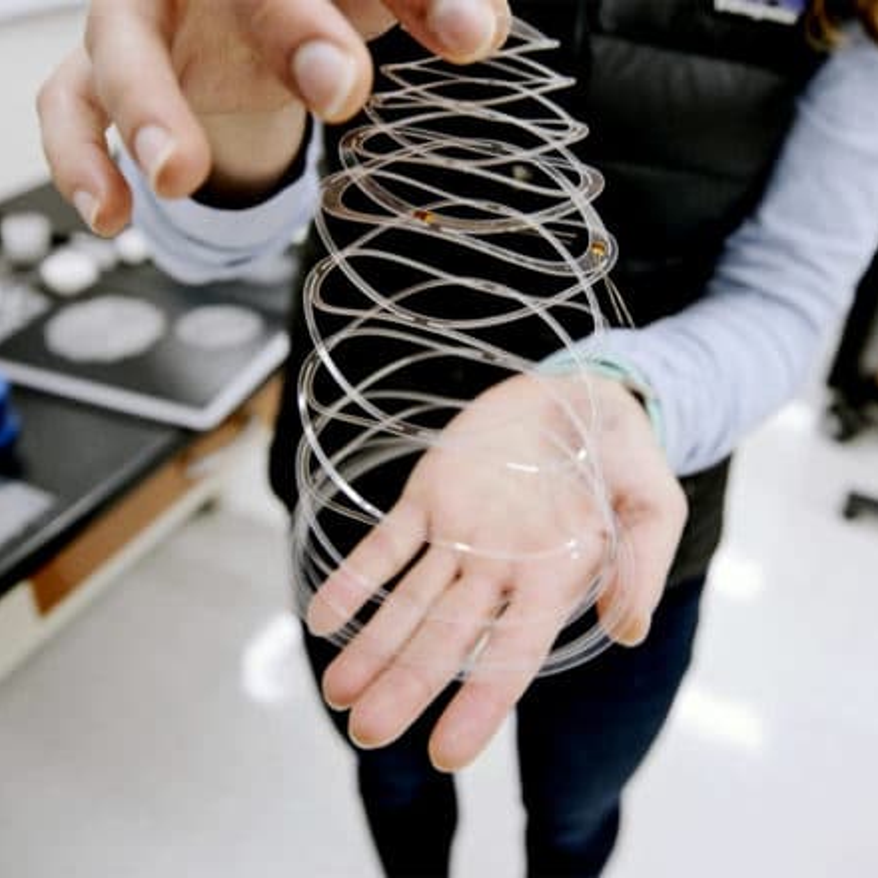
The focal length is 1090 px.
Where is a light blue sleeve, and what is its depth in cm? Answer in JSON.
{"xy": [795, 248], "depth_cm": 65.2}
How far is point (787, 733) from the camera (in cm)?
120.3
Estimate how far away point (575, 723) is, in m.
0.708
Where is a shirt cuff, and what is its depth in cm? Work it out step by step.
Position in the image: (222, 228)
Opposite edges: (146, 236), (316, 210)
Apparent size = sqrt((316 - 146)^2 + (236 - 210)^2) = 172 px
True size: about 9.4 cm
Depth = focal length * true size / apparent size = 1090 * 9.4 / 172 = 59.6 cm
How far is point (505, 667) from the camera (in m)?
0.519
